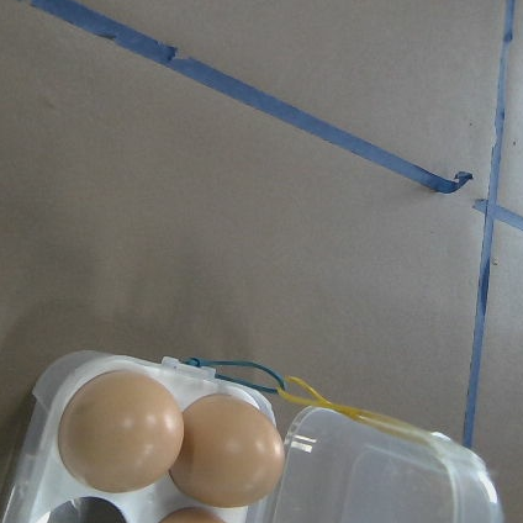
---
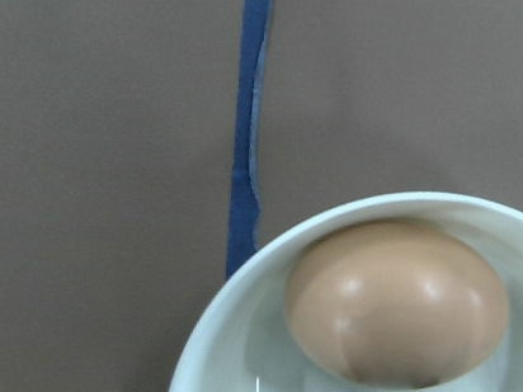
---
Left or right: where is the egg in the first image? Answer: Left
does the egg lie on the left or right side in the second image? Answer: Right
